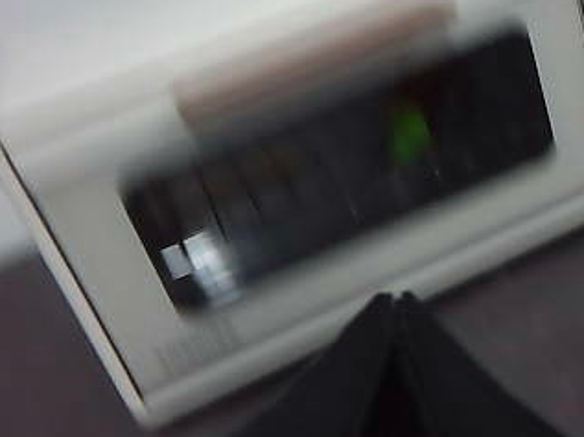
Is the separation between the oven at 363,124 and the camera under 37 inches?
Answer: Yes.
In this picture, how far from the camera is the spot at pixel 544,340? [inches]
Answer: About 17.1 inches.
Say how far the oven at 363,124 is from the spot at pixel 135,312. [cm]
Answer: About 14.5 centimeters.
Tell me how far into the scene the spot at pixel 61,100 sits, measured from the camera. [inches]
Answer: About 14.8 inches.
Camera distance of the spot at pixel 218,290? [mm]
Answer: About 437 millimeters.
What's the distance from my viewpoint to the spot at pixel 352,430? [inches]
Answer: About 3.5 inches.
